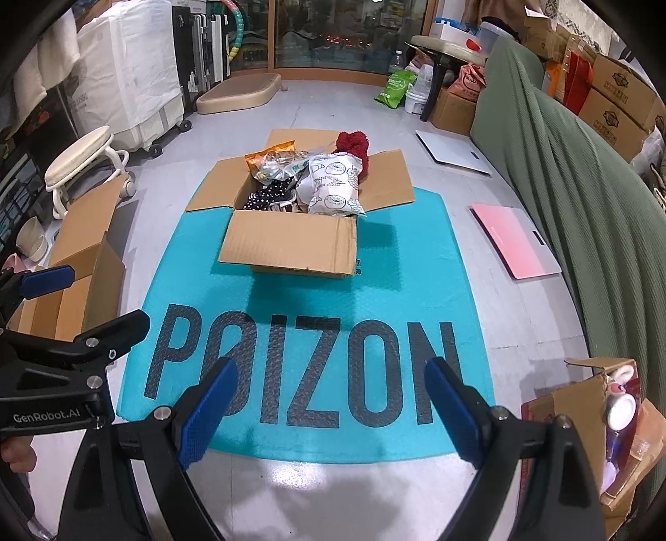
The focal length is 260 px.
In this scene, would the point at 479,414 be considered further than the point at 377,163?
No

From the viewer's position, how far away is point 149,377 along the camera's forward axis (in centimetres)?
30.9

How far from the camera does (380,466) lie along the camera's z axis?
0.916ft

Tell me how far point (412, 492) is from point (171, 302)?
0.490 metres

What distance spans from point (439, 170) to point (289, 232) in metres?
0.637

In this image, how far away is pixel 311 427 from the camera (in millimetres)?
305

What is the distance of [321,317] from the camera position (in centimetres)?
39.8

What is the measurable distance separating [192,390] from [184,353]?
0.324 meters

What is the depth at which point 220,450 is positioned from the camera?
0.885 feet

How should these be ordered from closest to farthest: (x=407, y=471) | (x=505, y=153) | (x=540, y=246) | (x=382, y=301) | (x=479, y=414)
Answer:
(x=479, y=414) → (x=407, y=471) → (x=382, y=301) → (x=540, y=246) → (x=505, y=153)

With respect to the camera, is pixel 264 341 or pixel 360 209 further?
pixel 264 341

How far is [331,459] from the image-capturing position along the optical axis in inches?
11.12

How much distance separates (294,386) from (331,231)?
8.46 inches

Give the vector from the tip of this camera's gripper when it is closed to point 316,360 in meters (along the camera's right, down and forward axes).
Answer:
(-0.022, 0.069, 0.232)

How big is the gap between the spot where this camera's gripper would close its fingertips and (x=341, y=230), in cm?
20.4

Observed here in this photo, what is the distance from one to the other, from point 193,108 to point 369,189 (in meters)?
1.172

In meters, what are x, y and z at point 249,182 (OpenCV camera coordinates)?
(-0.126, -0.164, 0.361)

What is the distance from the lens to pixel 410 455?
28.3 cm

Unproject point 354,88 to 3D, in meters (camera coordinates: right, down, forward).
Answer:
(0.141, -1.182, 1.181)

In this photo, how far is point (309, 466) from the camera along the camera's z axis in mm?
275

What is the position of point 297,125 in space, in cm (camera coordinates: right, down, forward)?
(-12.1, -58.9, 79.3)

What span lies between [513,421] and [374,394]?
293mm

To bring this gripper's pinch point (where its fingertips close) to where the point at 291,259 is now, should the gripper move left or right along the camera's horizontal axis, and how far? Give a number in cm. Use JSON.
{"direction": "left", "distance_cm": 4.5}

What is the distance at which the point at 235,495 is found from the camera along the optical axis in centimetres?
23.9

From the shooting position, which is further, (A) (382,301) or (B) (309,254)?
(A) (382,301)

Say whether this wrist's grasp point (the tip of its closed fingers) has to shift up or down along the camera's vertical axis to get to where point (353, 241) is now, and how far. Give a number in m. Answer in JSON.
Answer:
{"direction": "up", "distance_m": 0.092}

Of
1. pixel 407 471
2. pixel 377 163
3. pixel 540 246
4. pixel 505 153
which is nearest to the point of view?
pixel 407 471
